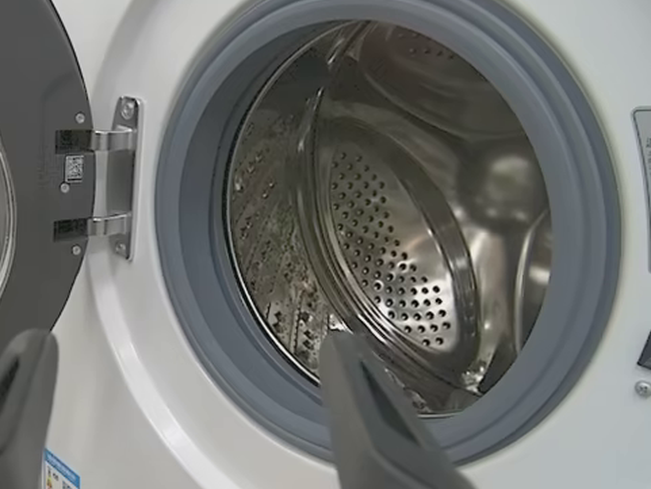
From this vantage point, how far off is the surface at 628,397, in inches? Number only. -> 15.4
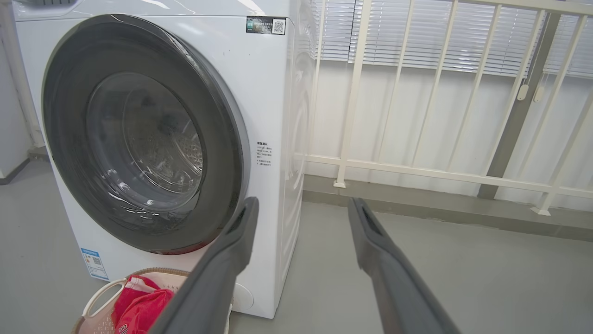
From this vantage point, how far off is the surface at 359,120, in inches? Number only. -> 50.2
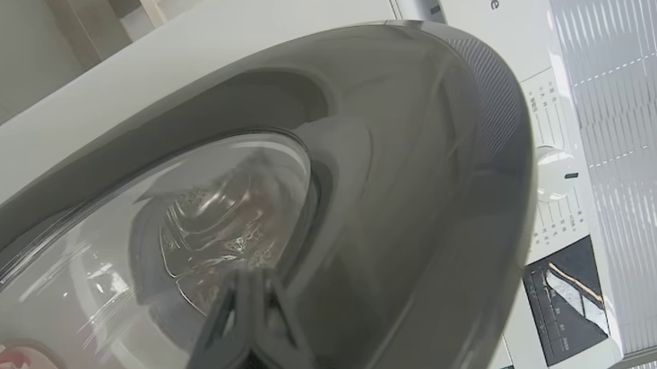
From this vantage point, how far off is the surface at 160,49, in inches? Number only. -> 16.0
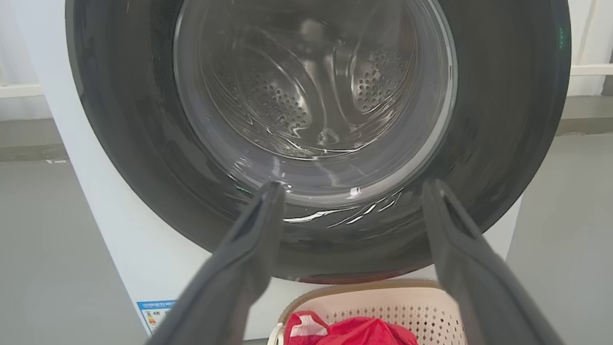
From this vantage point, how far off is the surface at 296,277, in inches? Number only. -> 19.0
